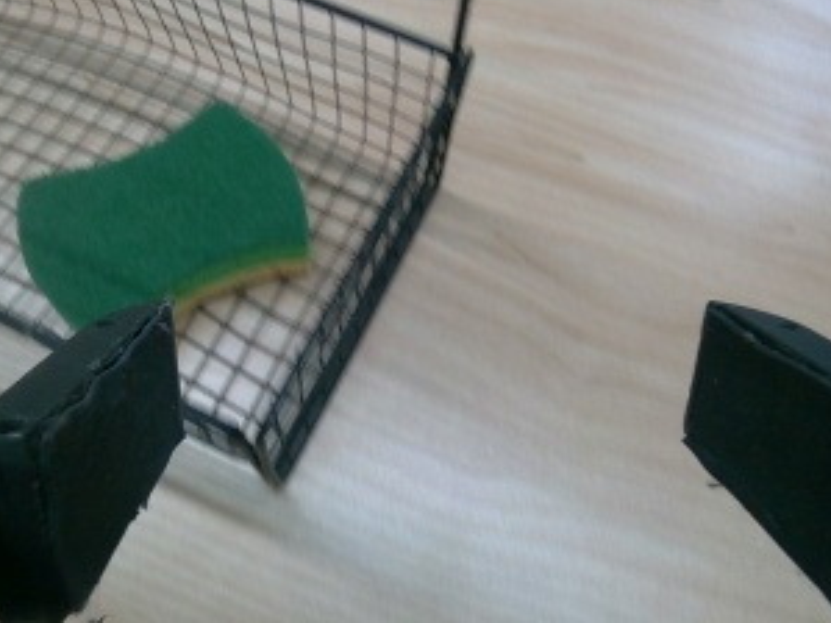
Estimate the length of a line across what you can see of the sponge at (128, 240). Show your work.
Real span ≈ 10.0 cm
Endpoints: (36, 280), (294, 169)
Apparent span = √((294 − 36)² + (280 − 169)²) = 281 px
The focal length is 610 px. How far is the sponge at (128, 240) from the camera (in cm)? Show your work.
Distance = focal length × real span ÷ apparent span = 610 × 10.0 ÷ 281 = 21.7 cm
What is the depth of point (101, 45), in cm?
29.5
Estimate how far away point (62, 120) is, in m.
0.272
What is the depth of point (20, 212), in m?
0.220
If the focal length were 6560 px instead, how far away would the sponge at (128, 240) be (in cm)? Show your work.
Distance = focal length × real span ÷ apparent span = 6560 × 10.0 ÷ 281 = 233.5 cm
